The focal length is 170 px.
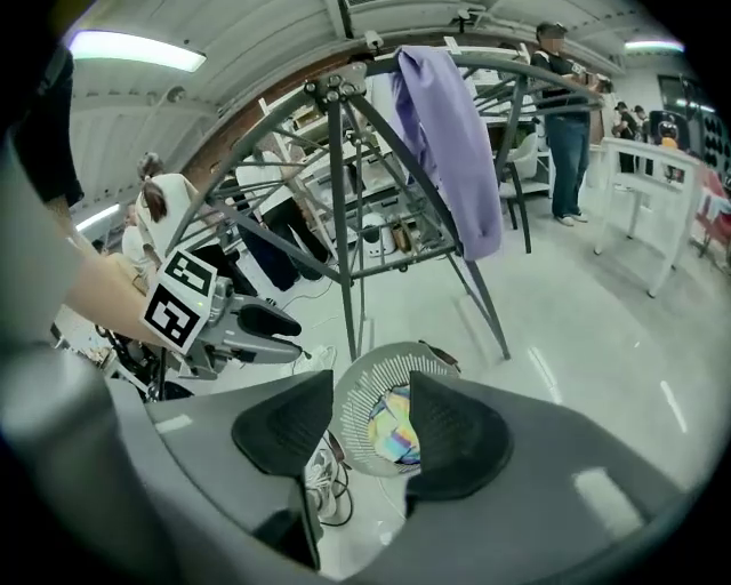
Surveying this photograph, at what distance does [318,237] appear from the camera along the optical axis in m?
2.003

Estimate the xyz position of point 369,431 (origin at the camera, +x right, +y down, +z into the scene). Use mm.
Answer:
(3, 474, 474)

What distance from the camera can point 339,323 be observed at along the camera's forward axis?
110.4cm

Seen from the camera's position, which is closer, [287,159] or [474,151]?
[474,151]

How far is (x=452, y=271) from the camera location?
110.7 cm

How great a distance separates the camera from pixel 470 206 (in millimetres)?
226

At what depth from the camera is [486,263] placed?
1.041m

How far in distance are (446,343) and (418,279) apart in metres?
0.545

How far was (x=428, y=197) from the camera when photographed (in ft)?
0.842

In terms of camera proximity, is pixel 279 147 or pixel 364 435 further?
pixel 279 147

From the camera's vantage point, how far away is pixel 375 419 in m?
0.493

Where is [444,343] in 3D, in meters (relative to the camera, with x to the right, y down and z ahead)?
(0.348, 0.255, 0.732)

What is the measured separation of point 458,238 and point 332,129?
275 millimetres

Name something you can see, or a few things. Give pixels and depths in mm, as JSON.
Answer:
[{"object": "basket", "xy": [371, 389], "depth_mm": 535}]

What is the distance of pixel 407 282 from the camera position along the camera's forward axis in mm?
1192

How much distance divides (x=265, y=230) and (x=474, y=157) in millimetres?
383

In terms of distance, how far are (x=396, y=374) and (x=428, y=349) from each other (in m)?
0.165

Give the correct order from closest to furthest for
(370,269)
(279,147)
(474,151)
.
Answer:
(474,151), (370,269), (279,147)
